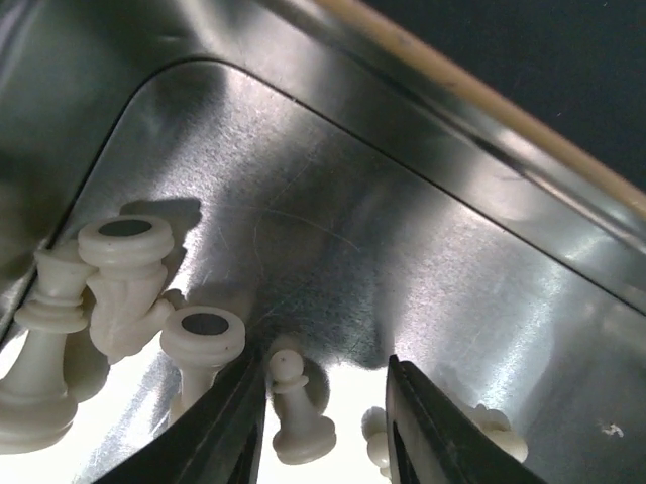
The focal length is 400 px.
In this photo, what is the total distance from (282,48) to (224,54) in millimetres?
28

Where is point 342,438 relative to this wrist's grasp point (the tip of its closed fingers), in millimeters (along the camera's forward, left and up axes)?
(9, -4, -19)

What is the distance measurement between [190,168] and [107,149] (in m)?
0.02

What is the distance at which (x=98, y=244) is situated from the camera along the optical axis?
0.08 meters

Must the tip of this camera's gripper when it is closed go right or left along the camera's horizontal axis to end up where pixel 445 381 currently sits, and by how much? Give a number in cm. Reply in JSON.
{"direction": "right", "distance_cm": 3.2}

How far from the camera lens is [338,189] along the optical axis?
0.10 metres

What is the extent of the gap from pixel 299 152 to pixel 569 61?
0.08 meters

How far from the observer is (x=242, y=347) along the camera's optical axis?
9.0 cm

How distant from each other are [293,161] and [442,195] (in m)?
0.04

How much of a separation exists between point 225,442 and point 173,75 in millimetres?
76

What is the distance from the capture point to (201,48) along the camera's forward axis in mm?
84

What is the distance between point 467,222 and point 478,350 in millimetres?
35

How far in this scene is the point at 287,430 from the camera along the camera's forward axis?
96 mm

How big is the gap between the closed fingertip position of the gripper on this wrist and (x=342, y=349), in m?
0.01

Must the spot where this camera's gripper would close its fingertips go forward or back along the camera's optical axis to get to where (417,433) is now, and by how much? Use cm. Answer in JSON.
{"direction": "back", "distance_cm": 3.0}

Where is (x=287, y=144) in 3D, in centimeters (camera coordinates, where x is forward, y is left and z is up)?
(9.4, 0.9, 2.4)

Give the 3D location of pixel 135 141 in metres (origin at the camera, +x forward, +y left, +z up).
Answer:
(0.089, 0.043, 0.023)

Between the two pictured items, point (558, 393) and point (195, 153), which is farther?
point (558, 393)

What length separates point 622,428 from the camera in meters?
0.12

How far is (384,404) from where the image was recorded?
0.10 metres

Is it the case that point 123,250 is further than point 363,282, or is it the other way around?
point 363,282

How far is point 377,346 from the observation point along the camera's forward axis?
10.3 cm

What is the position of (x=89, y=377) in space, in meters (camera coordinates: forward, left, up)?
(0.093, 0.056, -0.031)

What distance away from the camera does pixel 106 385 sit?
0.09 metres

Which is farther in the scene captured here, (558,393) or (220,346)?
(558,393)
